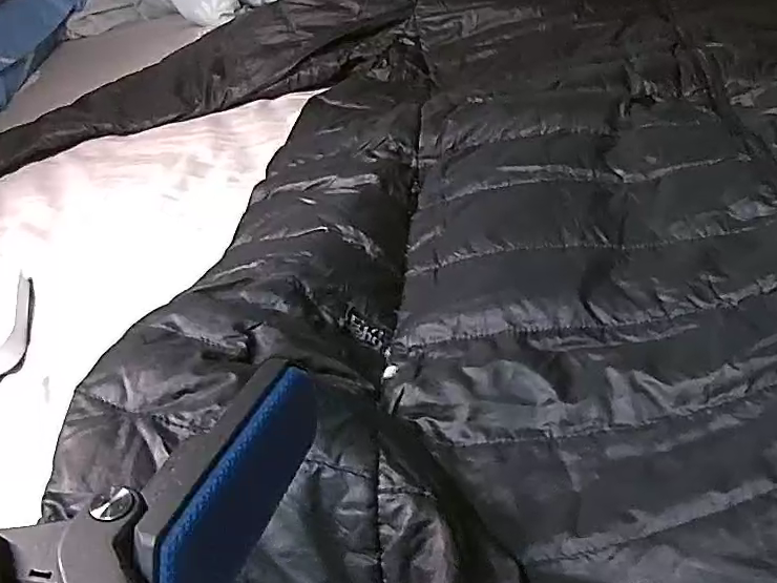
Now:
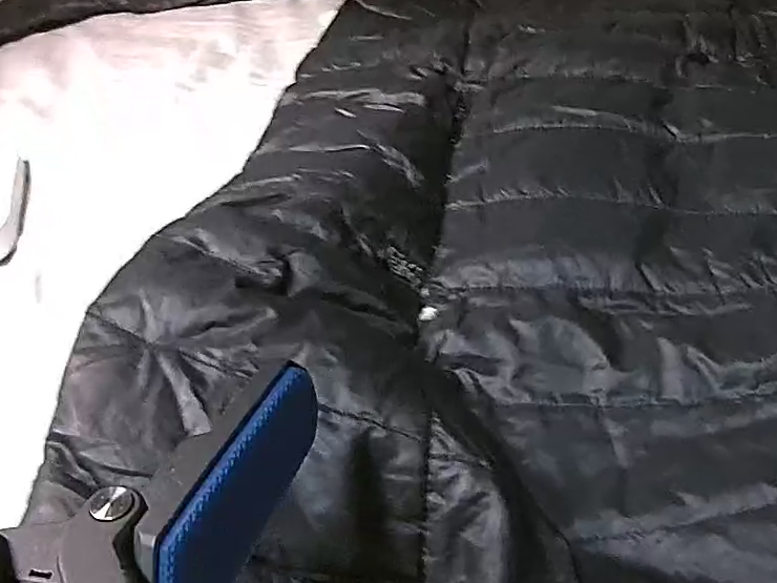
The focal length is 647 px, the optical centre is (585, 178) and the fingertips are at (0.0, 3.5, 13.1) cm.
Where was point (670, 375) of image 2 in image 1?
[619, 401]
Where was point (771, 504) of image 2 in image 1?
[720, 510]
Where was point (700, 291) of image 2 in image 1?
[649, 318]
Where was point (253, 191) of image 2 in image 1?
[223, 278]
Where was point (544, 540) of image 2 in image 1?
[493, 562]
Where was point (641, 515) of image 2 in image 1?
[592, 534]
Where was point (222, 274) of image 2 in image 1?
[191, 349]
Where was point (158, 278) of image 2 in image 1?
[136, 358]
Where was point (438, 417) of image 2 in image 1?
[385, 455]
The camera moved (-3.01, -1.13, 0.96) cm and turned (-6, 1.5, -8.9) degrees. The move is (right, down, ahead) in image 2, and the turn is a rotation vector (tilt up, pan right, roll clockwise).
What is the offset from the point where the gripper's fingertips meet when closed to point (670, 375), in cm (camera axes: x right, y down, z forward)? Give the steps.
In image 1: (619, 401)
Lens distortion: small
Corrected for the turn = (619, 401) rotated by (6, -1.5, 8.9) degrees = (573, 329)
Disparity in x = 573 - 670 = -97 px
Pixels from centre = 573 - 585 = -12 px
Depth = (focal length × move right - pixels from centre × move ahead) / disparity = (647 × (-3.01) - (-12) × 0.96) / (-97) = (-1947.47 - (-11.52)) / (-97) = -1935.95 / (-97) = 20.0 cm
Right of the camera ≈ 2.7 cm
Down from the camera ≈ 6.3 cm
Offset = (right, down, depth) - fingertips = (2.7, 6.3, 20.0) - (0.0, 3.5, 13.1) = (2.7, 2.8, 6.9) cm
If I closed now, would that point be between the fingertips? no
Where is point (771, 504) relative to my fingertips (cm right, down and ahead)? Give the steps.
In image 1: (720, 510)
Lens distortion: too large to triangulate
Depth ≈ 14.9 cm
Right of the camera ≈ 4.9 cm
Down from the camera ≈ 8.5 cm
Offset = (right, down, depth) - fingertips = (4.9, 8.5, 14.9) - (0.0, 3.5, 13.1) = (4.9, 5.0, 1.8) cm
If I closed now, would that point be between the fingertips? no
